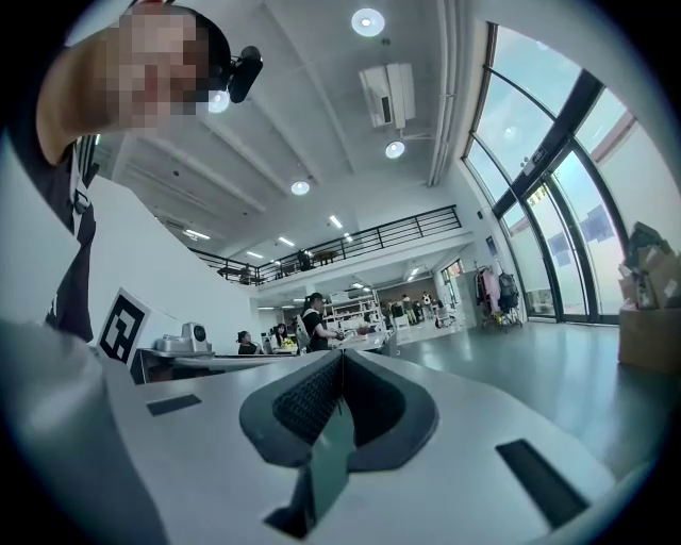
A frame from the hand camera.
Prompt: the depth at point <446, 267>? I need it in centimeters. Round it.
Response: Roughly 667 cm.

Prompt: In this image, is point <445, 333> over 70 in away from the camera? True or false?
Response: True

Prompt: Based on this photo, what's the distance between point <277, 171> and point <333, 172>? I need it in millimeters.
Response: Just about 2051 mm.

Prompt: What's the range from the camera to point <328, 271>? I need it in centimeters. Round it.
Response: The camera is 525 cm from point <328, 271>.

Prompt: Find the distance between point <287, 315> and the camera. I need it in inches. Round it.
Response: 307 in from the camera.

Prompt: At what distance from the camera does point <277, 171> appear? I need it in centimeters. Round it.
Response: Somewhere near 492 cm.

